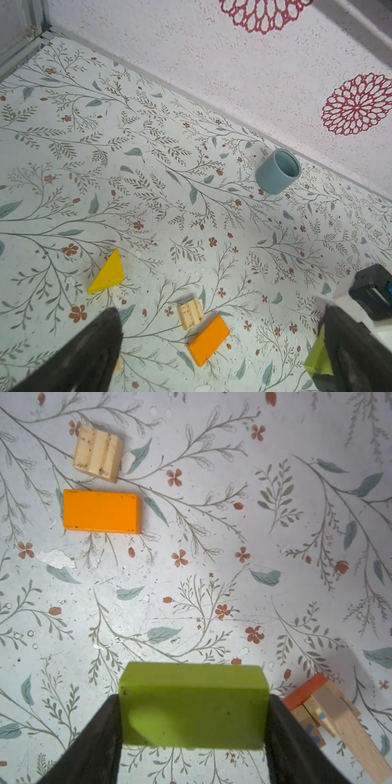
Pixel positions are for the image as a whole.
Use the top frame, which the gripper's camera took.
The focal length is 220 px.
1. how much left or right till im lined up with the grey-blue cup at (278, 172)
Just about 11.4 centimeters right.
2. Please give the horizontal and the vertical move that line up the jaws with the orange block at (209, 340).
Needs 2.0 centimeters left and 21.8 centimeters down to point at the orange block at (209, 340).
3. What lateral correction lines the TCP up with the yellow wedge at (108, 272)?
14.2 centimeters left, more or less.
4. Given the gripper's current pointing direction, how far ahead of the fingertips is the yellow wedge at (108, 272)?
Something like 14.5 centimeters.
